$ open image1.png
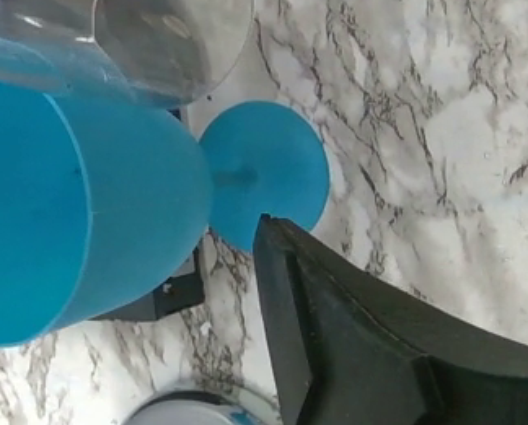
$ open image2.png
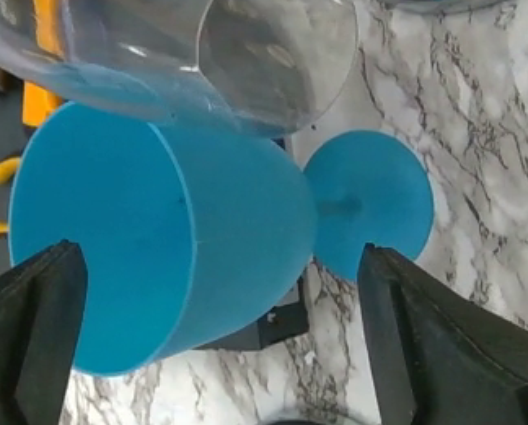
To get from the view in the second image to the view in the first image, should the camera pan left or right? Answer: right
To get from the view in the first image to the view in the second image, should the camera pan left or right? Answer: left
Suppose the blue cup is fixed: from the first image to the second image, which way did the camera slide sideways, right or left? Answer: left
